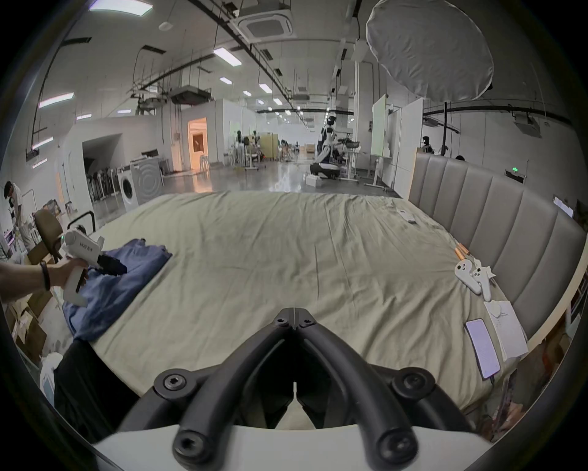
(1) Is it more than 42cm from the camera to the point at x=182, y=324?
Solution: No
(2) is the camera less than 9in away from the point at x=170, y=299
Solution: No
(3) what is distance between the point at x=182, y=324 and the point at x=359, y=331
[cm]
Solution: 35.2cm
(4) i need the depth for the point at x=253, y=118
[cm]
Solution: 632.0cm
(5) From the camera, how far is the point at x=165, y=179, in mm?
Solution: 5013mm
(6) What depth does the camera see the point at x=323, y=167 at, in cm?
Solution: 378.9cm
